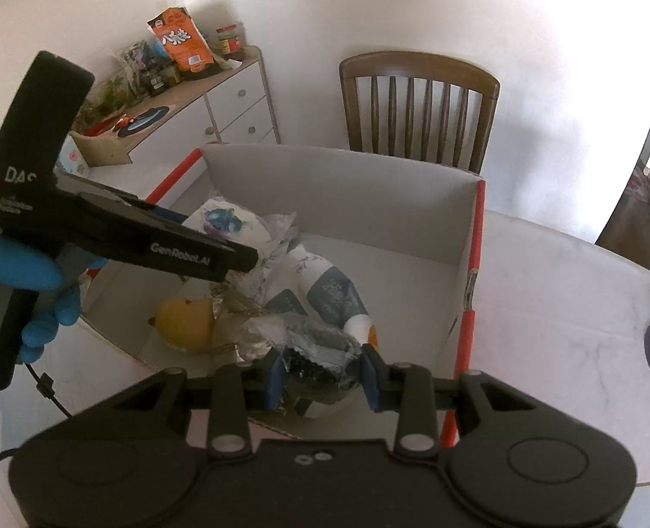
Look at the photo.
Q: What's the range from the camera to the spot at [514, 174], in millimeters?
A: 906 mm.
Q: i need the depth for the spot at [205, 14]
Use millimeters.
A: 795 mm.
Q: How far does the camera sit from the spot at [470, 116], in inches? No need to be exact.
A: 31 in.
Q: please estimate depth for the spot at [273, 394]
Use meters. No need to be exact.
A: 0.09 m.
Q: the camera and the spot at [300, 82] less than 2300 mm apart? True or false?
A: True.
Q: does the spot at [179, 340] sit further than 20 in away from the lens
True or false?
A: False.
